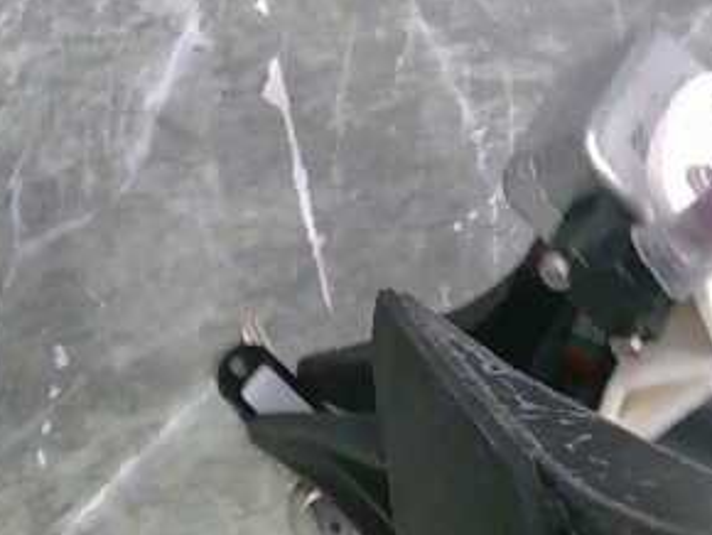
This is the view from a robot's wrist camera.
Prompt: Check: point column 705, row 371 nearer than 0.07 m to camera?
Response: No.

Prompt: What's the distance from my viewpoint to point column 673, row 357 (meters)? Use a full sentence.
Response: Point column 673, row 357 lies at roughly 0.186 m from the camera.

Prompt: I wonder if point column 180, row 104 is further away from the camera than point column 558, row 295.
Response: Yes.

